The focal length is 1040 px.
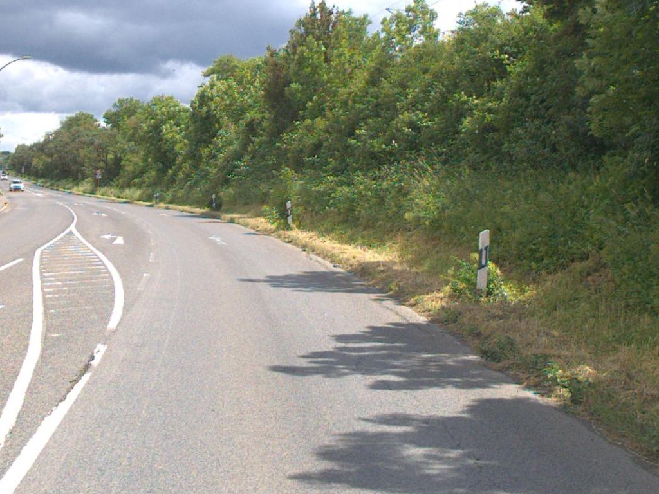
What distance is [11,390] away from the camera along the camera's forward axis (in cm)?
768

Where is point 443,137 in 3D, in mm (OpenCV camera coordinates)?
(2747, -2524, 25241)

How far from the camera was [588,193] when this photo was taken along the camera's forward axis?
15.1 meters

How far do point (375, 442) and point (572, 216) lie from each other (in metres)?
9.08

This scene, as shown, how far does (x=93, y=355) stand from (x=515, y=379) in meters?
3.72

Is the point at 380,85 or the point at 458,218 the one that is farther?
the point at 380,85

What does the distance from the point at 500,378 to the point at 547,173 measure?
32.2ft

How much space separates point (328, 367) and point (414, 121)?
19.8 meters

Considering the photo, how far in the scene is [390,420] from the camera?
714cm

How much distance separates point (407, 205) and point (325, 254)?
2227mm

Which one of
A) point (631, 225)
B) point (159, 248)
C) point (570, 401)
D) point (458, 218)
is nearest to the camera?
point (570, 401)

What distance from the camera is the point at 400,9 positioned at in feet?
128

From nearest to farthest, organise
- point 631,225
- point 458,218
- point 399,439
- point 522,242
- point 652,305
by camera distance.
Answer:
point 399,439 < point 652,305 < point 631,225 < point 522,242 < point 458,218

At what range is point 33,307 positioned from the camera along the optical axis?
1296cm

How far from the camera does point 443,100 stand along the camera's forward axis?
1092 inches

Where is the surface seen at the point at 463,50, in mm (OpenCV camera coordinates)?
(3688, -5169, 28647)

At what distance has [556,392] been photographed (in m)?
8.33

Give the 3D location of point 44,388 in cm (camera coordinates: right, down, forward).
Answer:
(-215, 102, 780)

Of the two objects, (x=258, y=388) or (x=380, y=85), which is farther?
(x=380, y=85)

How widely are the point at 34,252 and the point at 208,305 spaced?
11.5 metres

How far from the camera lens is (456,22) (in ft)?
95.8

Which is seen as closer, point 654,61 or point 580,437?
point 580,437

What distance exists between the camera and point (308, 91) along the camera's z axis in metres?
44.4
